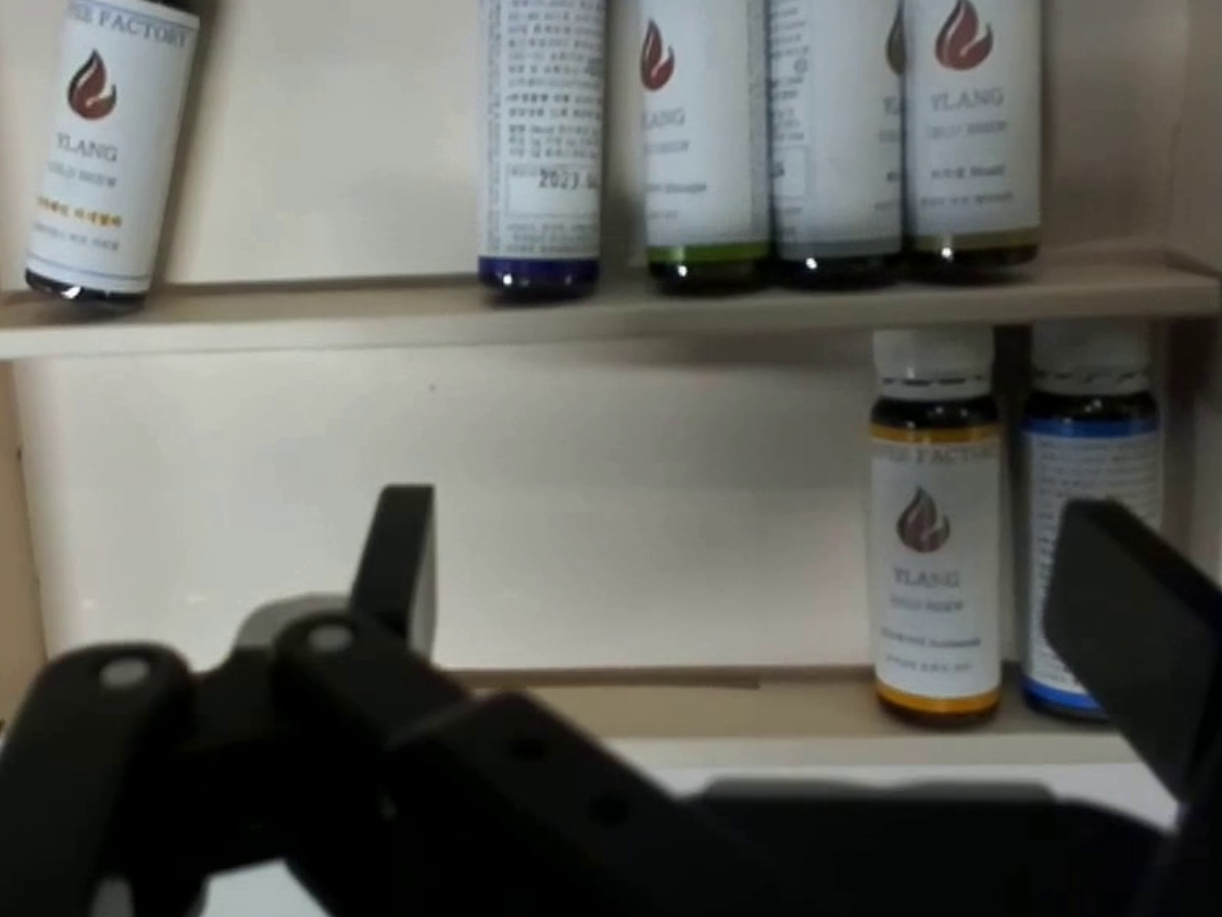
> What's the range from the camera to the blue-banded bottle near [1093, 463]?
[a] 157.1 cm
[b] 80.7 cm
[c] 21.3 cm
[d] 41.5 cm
c
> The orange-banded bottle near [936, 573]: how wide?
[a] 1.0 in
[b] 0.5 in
a
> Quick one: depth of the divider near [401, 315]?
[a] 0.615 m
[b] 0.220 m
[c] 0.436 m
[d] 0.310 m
b
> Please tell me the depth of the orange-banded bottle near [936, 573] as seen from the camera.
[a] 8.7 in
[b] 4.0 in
a
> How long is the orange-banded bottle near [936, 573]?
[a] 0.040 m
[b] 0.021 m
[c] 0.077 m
c
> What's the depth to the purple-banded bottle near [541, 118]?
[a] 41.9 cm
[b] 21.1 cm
b
